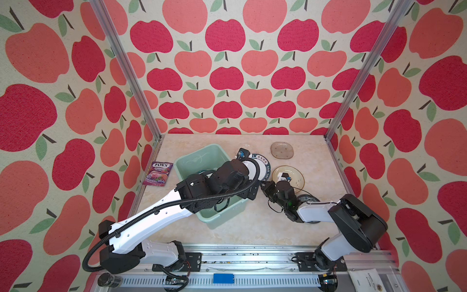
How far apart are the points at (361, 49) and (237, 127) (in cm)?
77.1
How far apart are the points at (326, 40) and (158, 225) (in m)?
1.011
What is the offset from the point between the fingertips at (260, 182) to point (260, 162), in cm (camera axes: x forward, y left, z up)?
3.0, -0.6, 10.1
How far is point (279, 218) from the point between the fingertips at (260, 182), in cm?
19.5
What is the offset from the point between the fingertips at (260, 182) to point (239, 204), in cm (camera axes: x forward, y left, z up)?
-18.9, 11.1, -5.8
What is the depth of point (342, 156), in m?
1.129
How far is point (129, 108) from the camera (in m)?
0.951
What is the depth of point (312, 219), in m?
0.625
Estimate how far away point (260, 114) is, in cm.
114.8
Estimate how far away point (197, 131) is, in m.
1.253
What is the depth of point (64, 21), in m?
0.578
